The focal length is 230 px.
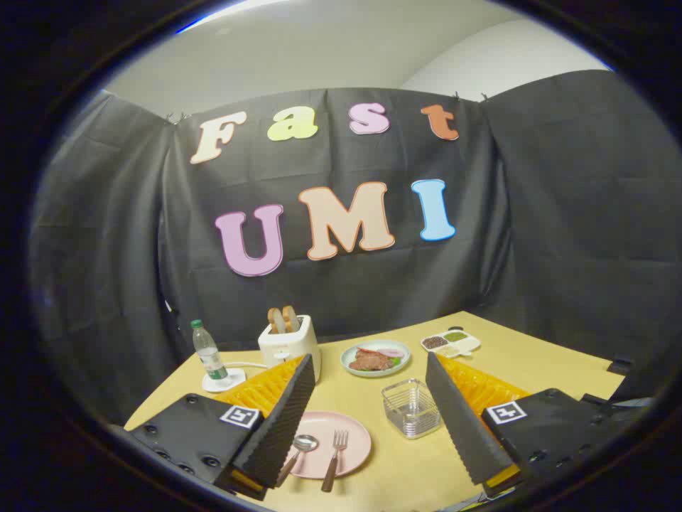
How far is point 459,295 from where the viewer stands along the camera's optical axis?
2.899 ft

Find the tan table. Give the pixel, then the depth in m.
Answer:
[553,359], 0.335 m

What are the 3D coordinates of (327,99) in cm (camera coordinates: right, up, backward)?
(-10.2, 89.1, -90.1)

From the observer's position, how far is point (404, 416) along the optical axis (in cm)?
27.4

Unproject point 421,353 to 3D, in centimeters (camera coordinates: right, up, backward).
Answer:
(22.3, -32.1, -58.1)

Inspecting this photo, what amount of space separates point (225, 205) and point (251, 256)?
28.3cm

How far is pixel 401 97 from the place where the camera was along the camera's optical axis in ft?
2.973

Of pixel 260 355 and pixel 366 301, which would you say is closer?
pixel 260 355

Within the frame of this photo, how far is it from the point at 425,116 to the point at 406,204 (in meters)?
0.583

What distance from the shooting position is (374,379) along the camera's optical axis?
499 millimetres

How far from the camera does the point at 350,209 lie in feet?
2.958

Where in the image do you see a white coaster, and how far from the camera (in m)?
(226,383), 0.499 m

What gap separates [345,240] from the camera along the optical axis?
90.0cm

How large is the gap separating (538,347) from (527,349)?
39 millimetres

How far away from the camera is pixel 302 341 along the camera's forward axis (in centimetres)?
50.5

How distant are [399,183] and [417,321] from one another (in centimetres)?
67.0

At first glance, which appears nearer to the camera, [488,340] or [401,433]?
[401,433]

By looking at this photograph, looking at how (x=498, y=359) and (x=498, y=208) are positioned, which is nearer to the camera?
(x=498, y=359)

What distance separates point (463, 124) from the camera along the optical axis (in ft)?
2.927
